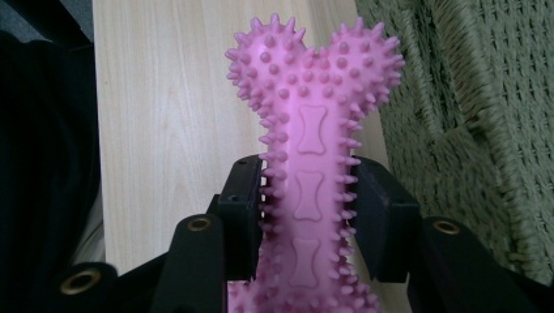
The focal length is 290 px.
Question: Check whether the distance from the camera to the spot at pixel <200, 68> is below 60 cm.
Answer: yes

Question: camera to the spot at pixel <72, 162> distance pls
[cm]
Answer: 30.5 cm

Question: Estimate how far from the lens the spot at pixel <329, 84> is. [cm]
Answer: 7.8 cm

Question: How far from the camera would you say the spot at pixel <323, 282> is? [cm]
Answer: 7.3 cm

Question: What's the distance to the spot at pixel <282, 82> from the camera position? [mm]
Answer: 79 mm

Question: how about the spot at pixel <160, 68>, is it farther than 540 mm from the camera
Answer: no

